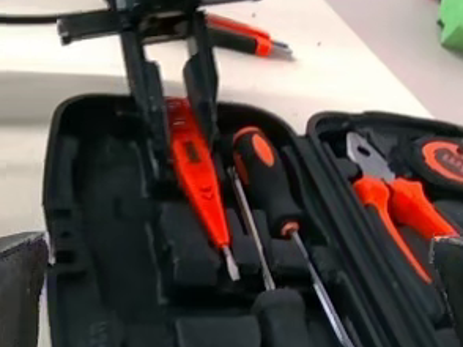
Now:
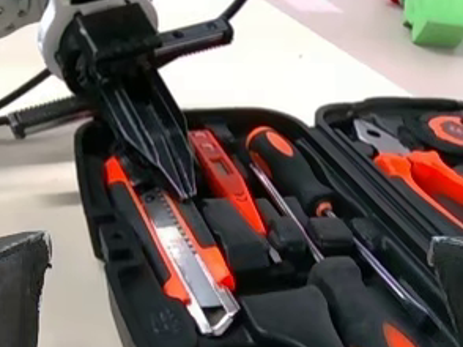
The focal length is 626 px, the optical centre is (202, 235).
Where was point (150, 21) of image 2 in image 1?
moved
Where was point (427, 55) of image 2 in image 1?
[452, 61]
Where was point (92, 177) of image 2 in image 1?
[61, 163]
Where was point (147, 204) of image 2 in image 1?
moved
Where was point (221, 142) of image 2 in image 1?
[205, 138]
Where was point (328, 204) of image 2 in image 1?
[295, 224]
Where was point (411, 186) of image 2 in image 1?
[383, 219]
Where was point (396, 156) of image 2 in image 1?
[377, 182]
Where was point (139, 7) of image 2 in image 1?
moved
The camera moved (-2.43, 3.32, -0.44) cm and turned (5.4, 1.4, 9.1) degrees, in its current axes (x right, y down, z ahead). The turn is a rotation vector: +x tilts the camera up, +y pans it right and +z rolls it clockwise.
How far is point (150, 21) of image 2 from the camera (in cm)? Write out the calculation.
In image 1: it moved, so can't triangulate
Depth ≈ 31.0 cm
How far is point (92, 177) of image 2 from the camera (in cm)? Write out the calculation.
In image 1: (61, 163)
Lens distortion: small
Without the rotation = (61, 163) rotated by (-5.4, -1.4, -9.1) degrees = (41, 246)
Shift in y = 246 - 177 = 69 px
Pixels from centre = 246 - 235 = 11 px
Depth = (focal length * move down - pixels from centre * move ahead) / shift = (626 * 3.32 - 11 * (-0.44)) / 69 = (2078.32 - (-4.84)) / 69 = 2083.16 / 69 = 30.2 cm
